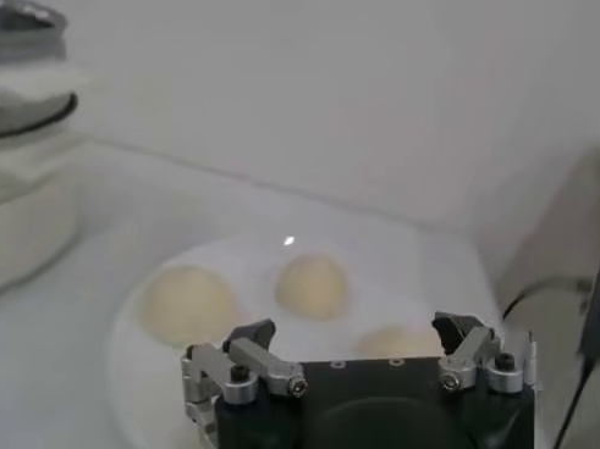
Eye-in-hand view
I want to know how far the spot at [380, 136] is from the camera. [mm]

596 millimetres

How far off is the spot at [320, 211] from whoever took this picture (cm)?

64.7 centimetres

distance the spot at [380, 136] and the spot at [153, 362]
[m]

0.431 metres

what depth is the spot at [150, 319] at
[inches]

14.5 inches

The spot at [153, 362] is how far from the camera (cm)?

33.6 centimetres

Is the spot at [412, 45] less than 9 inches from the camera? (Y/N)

N

